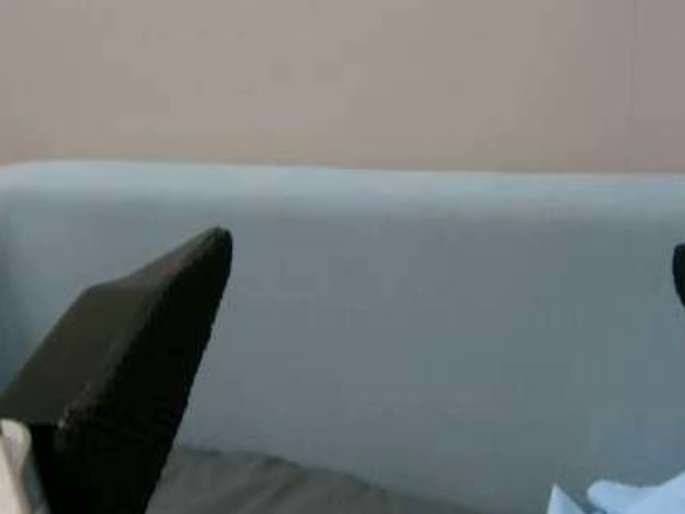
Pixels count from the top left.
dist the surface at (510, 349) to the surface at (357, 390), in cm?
24.9 cm
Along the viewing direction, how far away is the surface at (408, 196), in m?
0.785 m
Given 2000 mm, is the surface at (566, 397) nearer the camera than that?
yes
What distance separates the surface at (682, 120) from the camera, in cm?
72.3 cm
